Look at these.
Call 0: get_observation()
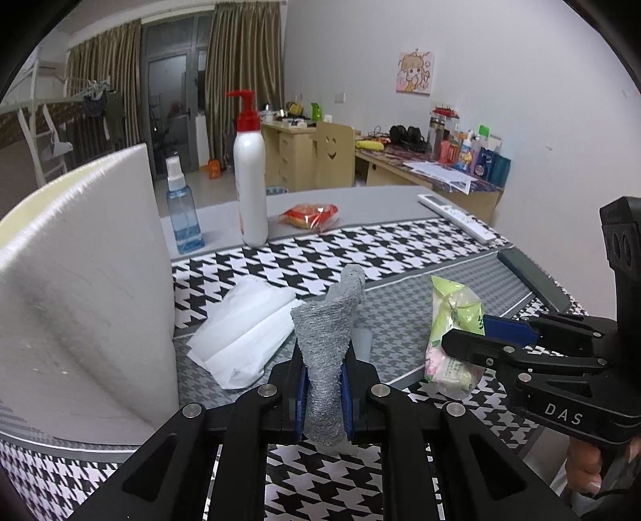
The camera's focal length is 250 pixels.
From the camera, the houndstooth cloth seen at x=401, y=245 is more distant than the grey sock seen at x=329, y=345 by 25.0 cm.
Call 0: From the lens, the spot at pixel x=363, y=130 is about 167.4 cm away.
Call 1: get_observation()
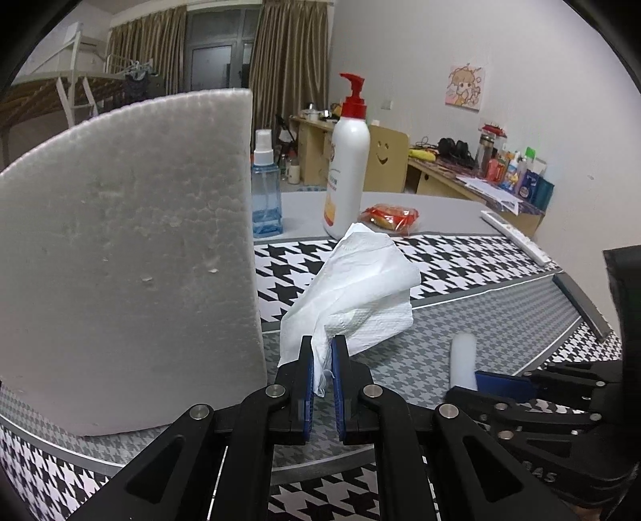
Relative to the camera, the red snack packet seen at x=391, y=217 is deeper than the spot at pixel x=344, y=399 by 25.2 cm.
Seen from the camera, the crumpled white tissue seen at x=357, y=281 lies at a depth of 14.4 cm.
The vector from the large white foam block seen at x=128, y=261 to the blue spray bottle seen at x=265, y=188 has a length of 22.8 cm.
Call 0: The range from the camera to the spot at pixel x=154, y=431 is 10.4 cm.
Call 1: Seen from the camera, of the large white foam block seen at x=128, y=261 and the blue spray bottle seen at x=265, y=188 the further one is the blue spray bottle.
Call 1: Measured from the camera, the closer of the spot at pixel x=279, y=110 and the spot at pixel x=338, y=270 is the spot at pixel x=338, y=270.
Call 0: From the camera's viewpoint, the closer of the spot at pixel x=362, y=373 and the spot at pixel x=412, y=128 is the spot at pixel x=362, y=373.
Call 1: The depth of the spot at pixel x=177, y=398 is 10.2 cm.
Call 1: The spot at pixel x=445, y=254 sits 30.5 cm from the camera.
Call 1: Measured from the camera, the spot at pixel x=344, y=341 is 11.5 cm away.
